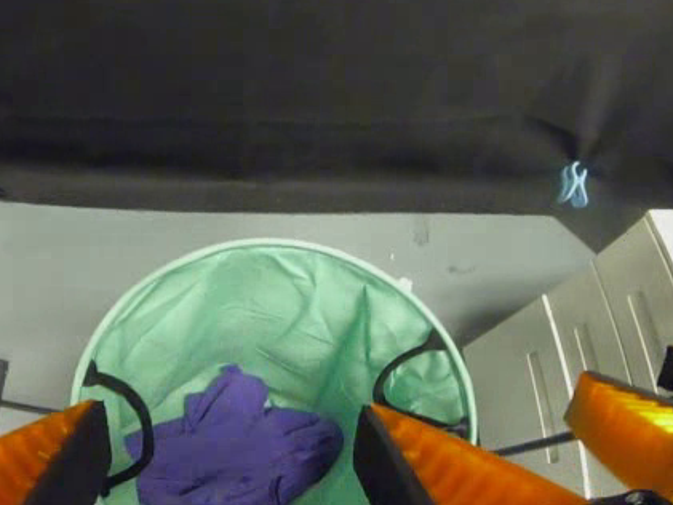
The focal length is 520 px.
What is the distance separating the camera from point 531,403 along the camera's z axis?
2.303 feet

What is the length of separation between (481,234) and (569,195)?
0.243 metres

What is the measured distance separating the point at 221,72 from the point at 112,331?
443 mm

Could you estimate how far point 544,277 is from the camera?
3.487 feet

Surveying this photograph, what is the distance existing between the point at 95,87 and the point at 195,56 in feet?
0.508

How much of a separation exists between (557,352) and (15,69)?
0.875 m

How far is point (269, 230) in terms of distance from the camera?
0.945m

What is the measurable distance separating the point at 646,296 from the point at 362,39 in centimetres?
53.0

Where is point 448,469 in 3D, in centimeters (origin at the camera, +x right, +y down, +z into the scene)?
(3.2, 6.6, 12.4)

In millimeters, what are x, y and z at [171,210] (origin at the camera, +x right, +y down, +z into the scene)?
(-305, -87, 910)

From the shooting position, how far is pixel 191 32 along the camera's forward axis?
22.86 inches

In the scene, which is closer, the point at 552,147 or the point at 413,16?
the point at 413,16

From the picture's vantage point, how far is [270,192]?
36.08 inches

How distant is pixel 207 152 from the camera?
2.587ft

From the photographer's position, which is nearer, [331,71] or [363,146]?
[331,71]

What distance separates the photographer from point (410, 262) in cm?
99.1

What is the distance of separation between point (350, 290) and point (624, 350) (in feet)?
1.150

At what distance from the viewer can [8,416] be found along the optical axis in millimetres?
672

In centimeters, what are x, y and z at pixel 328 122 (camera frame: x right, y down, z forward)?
(-0.9, -23.3, 78.6)

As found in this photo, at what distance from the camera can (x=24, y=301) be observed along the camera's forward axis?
760 mm

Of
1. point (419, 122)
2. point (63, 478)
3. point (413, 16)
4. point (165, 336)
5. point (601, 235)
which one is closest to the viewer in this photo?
point (63, 478)

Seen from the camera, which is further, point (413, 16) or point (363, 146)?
point (363, 146)

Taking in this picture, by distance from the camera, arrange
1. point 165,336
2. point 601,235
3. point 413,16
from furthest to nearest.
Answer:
point 601,235 > point 413,16 > point 165,336
